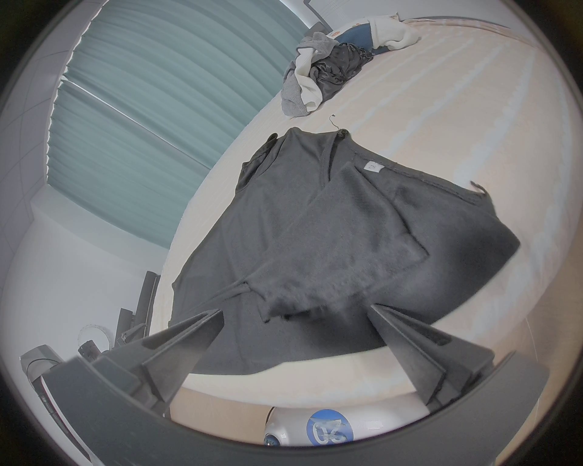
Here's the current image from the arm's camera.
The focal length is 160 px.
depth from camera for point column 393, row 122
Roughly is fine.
5 in from the camera.
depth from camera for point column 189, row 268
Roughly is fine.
16 in from the camera.
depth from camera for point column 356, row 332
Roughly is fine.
3 in from the camera.
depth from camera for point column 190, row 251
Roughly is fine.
19 in from the camera.
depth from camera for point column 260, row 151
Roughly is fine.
14 in from the camera.
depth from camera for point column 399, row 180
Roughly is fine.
4 in from the camera.
